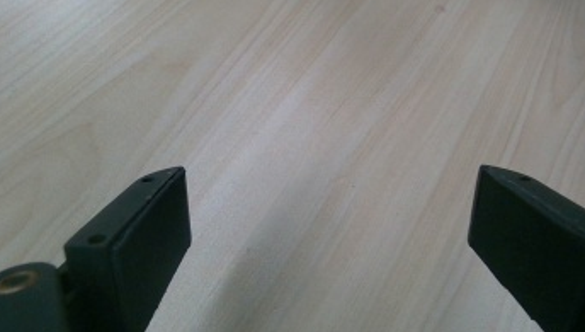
What is the depth separation between pixel <308, 261> and pixel <507, 148>, the farther of the two? In millimeters, please. -> Around 28 millimetres.
What is the depth separation between pixel <17, 252> and pixel <99, 103>, the farther of the two? In millimeters, please. -> Around 28 millimetres.
Please compute the straight-line distance between pixel <12, 198> and pixel <412, 278>. In millimeters, please. -> Around 168 millimetres.
